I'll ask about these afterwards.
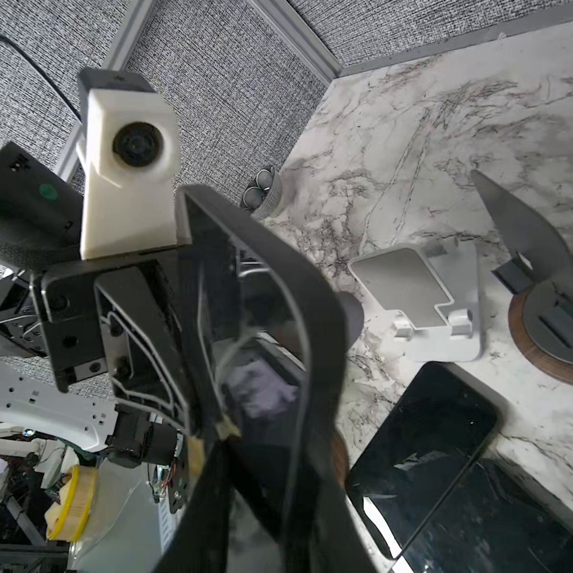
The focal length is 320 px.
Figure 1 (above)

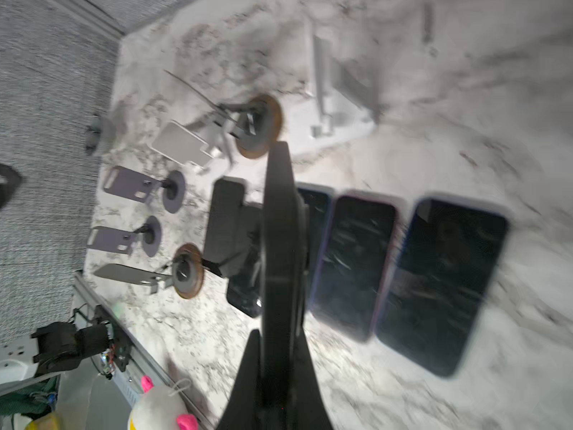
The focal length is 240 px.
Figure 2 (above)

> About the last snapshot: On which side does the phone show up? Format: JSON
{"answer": "right"}
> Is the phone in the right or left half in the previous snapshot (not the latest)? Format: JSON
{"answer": "right"}
